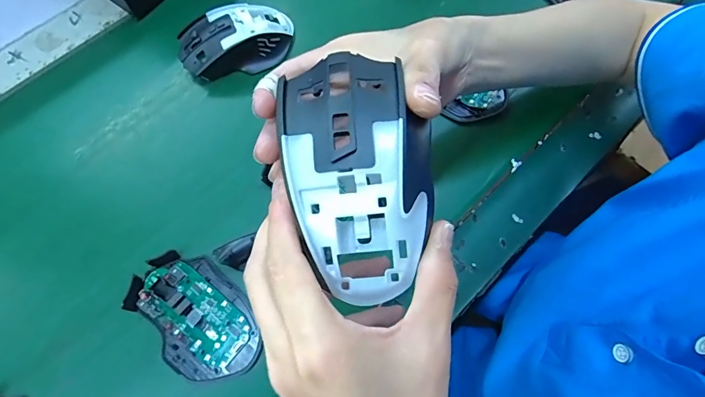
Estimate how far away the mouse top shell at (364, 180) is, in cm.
18.0
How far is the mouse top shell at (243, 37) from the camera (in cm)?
40.3
